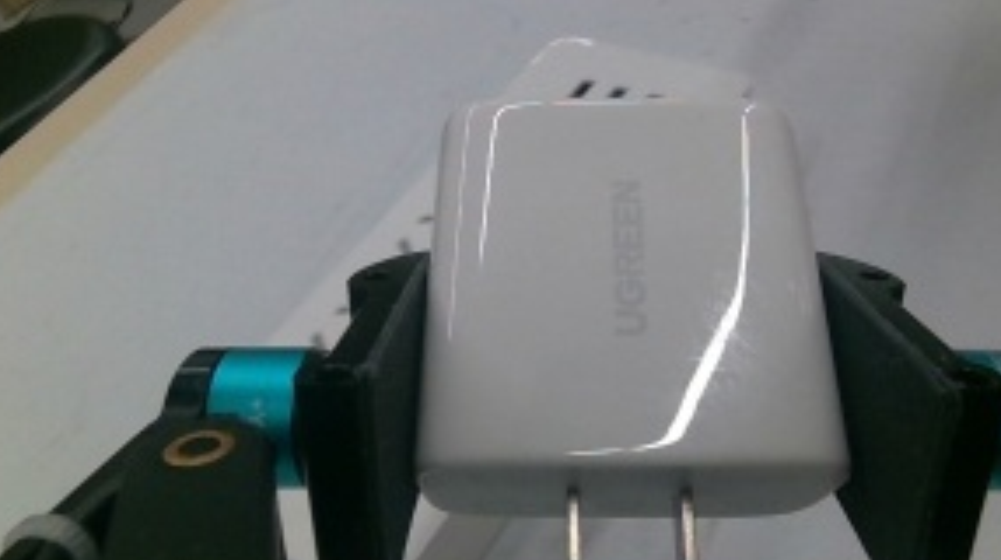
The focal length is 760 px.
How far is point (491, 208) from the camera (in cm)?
10.1
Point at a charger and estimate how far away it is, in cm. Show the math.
Pixel: (628, 393)
Edge pixels: (425, 369), (831, 369)
Size in the image = 831 - 425 = 406 px
Physical size ≈ 4.8 cm
Distance = focal length × physical size / size in the image = 760 × 4.8 / 406 = 9.0 cm
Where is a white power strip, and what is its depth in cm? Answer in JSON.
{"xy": [582, 68], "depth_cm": 28.8}
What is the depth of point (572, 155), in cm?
10.4
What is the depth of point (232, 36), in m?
0.427
